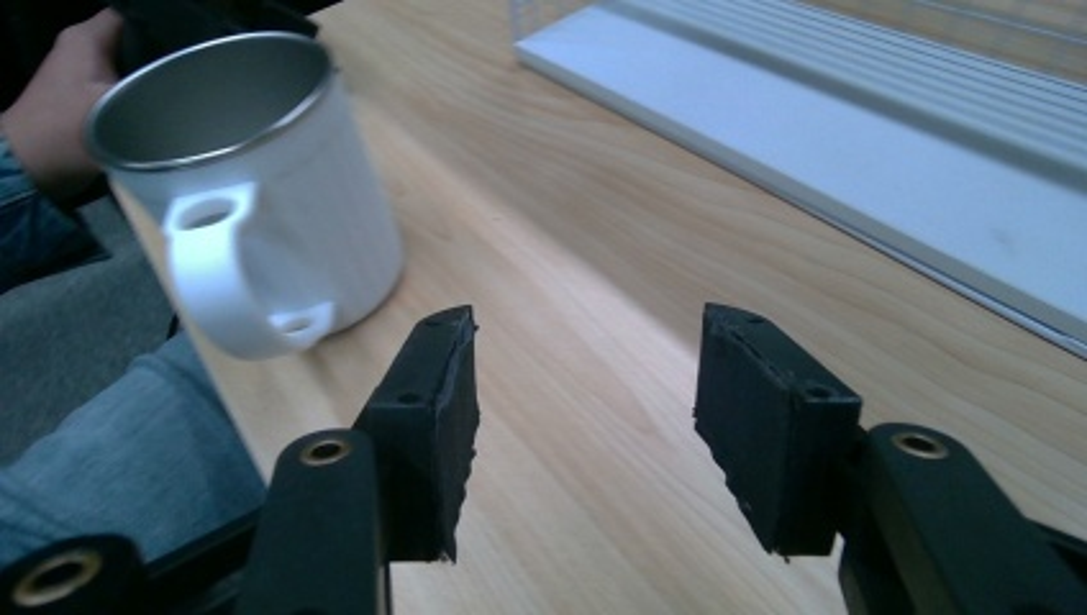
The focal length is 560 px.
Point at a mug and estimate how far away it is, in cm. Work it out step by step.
Position in the image: (214, 119)
Endpoints: (182, 53), (334, 329)
Size in the image = sqrt((334 - 182)^2 + (329 - 53)^2) = 315 px
Physical size ≈ 12.3 cm
Depth = focal length * physical size / size in the image = 560 * 12.3 / 315 = 21.9 cm
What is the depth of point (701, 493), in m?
0.19
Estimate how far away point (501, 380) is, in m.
0.23
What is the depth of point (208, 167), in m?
0.17
